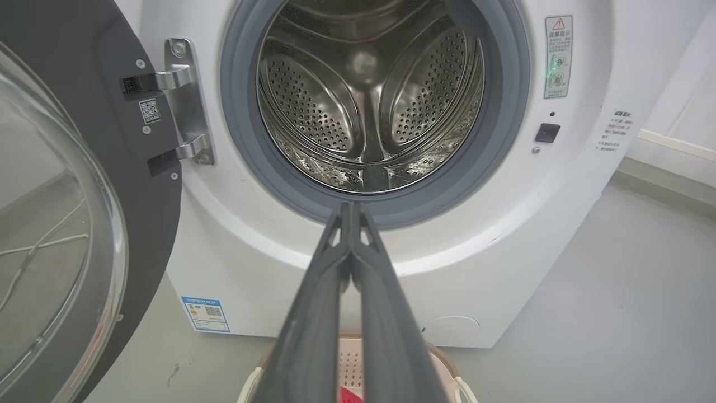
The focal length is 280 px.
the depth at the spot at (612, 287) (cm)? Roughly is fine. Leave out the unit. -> 76
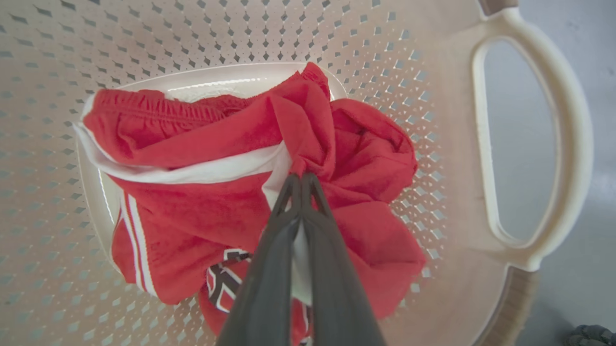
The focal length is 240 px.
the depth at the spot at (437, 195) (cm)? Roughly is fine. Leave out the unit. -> 16
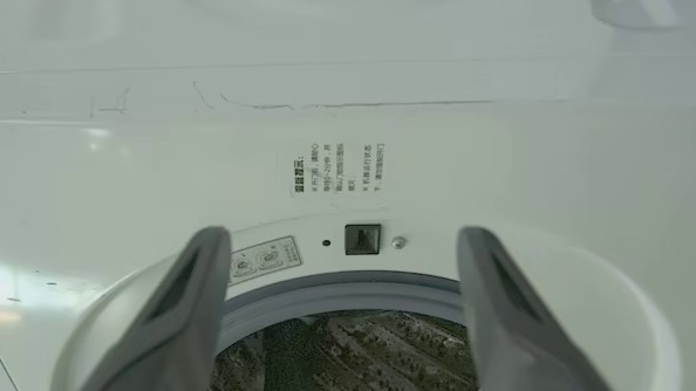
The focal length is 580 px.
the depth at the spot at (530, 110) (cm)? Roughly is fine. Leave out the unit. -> 29
